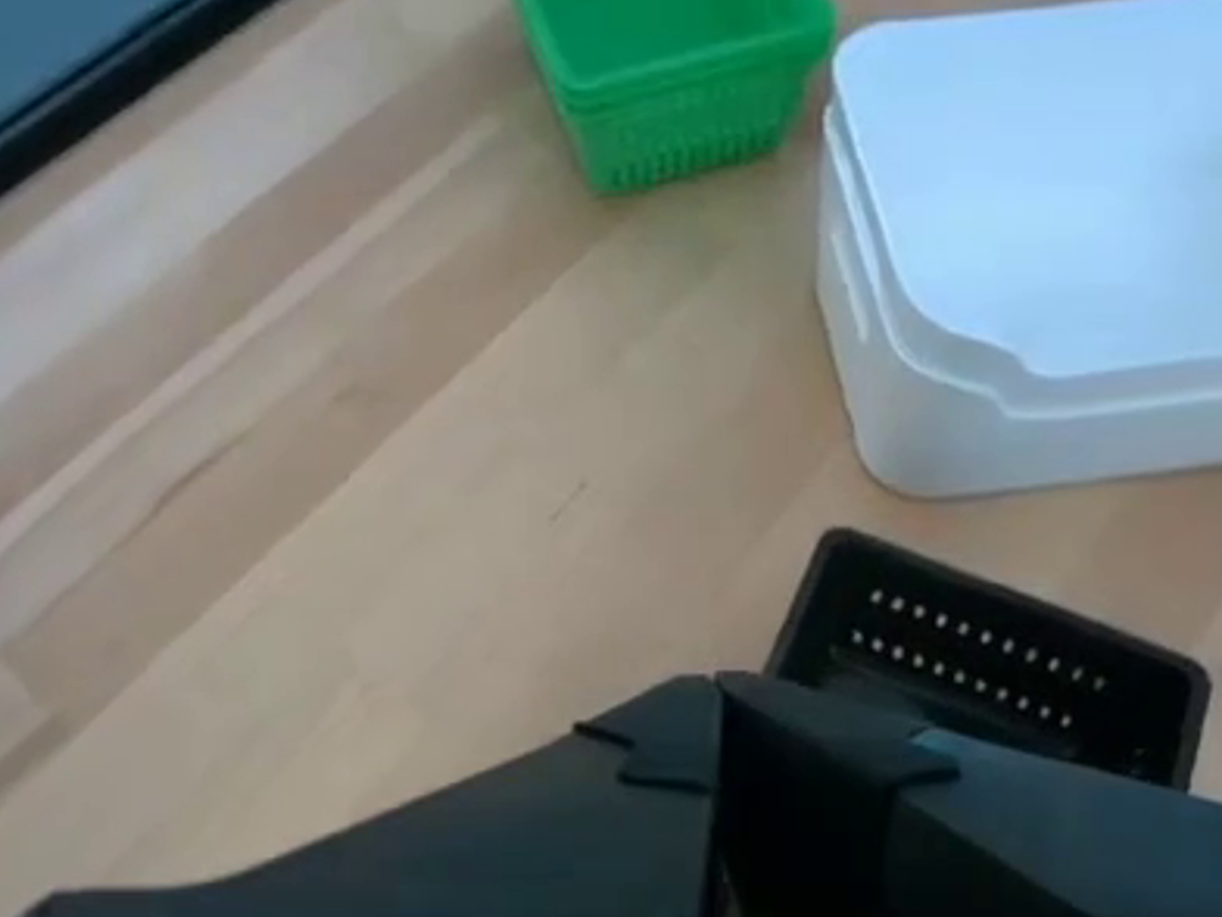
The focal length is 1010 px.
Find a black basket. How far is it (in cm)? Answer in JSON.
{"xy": [992, 653], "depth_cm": 31.4}
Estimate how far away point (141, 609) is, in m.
0.385
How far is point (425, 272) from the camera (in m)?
0.463
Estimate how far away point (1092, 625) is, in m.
0.297
